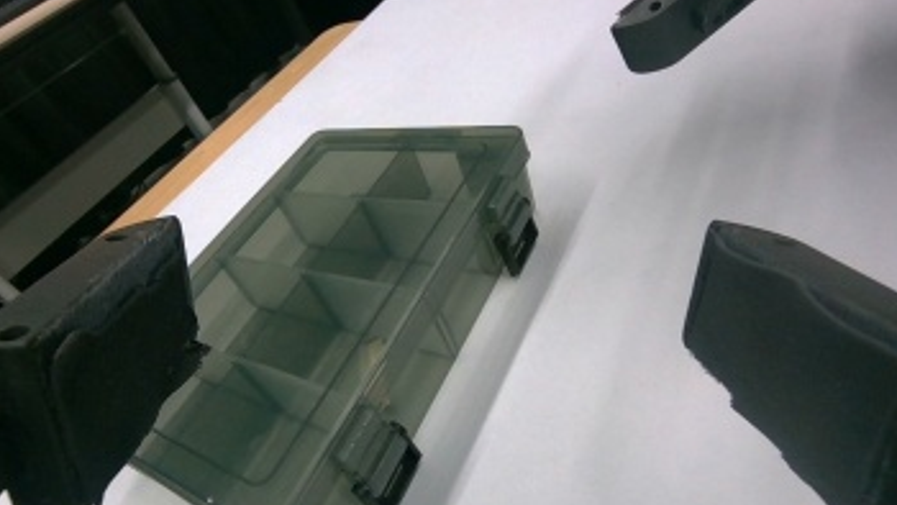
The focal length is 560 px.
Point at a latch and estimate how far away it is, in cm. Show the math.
Location: (378, 455)
Edges: (356, 493), (394, 424)
Size in the image = sqrt((394 - 356)^2 + (493 - 424)^2) = 79 px
Real size: about 2.5 cm
Depth = focal length * real size / size in the image = 560 * 2.5 / 79 = 17.7 cm
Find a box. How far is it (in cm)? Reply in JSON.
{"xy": [257, 439], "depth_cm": 23.4}
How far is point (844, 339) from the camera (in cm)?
6.6
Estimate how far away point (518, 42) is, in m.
0.422
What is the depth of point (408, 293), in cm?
20.6
